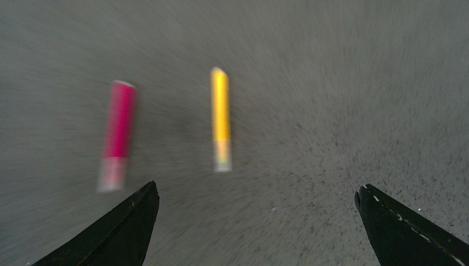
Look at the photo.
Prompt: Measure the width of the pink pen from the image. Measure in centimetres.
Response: 2.7 centimetres

